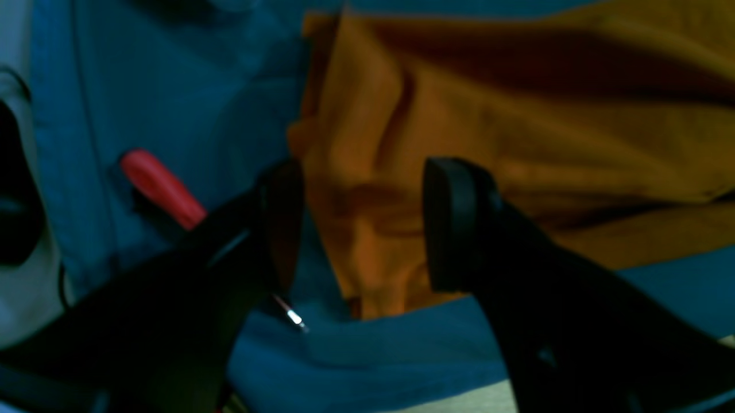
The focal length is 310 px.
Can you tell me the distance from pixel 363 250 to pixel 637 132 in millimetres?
158

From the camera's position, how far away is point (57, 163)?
0.17 m

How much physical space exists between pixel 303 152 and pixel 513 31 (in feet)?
0.40

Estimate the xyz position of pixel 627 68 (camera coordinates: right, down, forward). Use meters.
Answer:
(0.128, -0.071, 0.155)

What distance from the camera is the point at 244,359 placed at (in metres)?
0.19

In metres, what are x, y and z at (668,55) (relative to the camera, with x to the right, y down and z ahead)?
(0.143, -0.075, 0.148)

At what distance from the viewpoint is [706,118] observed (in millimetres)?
157

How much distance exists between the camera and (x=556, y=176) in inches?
6.45

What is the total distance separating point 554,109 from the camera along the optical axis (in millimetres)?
164

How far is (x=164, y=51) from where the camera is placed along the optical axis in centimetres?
17.4

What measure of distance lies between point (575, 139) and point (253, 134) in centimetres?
17.4

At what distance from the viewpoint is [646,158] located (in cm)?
16.2

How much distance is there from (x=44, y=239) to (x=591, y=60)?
340 mm

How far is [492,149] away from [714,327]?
16.3 cm

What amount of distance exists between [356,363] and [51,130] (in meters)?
0.22

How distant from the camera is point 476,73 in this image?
0.543ft

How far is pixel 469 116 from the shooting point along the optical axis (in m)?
0.17

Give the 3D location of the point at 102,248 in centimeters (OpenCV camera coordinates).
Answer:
(-15.9, 2.3, 18.1)
